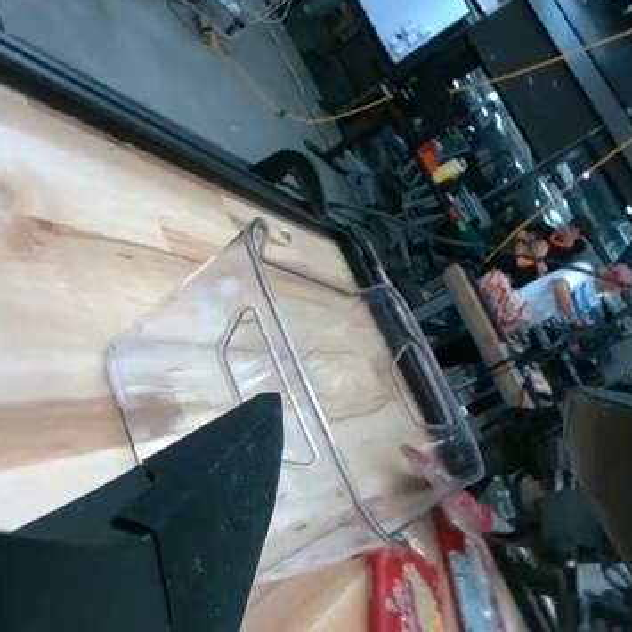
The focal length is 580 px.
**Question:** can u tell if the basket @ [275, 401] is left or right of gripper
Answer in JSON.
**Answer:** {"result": "left"}

